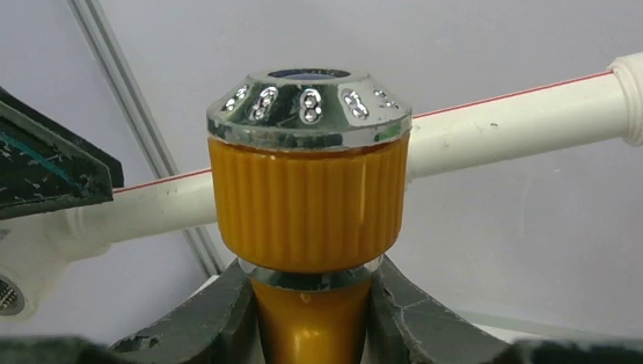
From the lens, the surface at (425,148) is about 191 millimeters away.
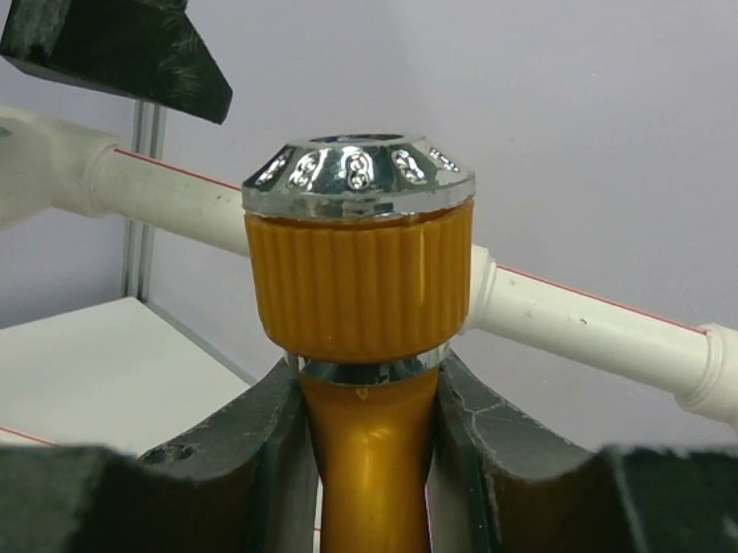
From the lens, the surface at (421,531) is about 96 millimeters away.
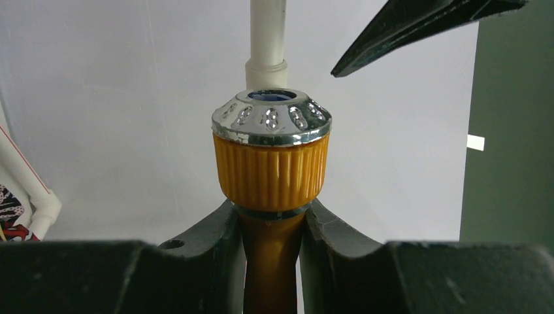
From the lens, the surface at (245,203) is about 88 millimeters away.
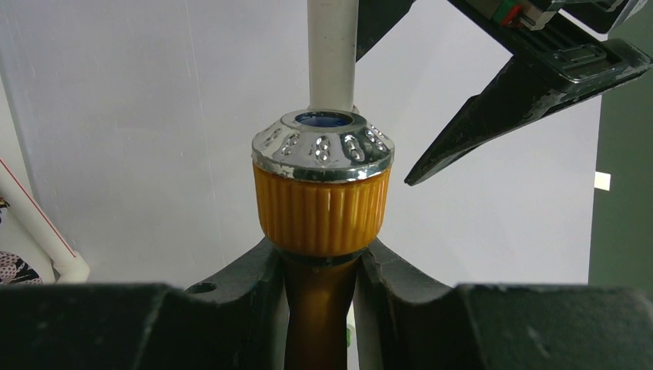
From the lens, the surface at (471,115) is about 136 millimeters away.
